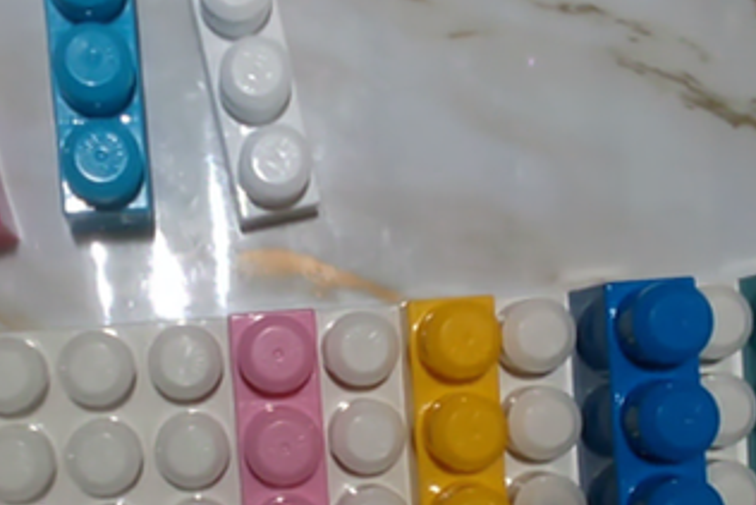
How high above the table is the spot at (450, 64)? roughly 0.0cm
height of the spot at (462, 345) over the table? roughly 5.4cm
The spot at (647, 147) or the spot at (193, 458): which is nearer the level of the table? the spot at (647, 147)
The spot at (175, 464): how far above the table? roughly 3.4cm
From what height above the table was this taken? roughly 42.1cm
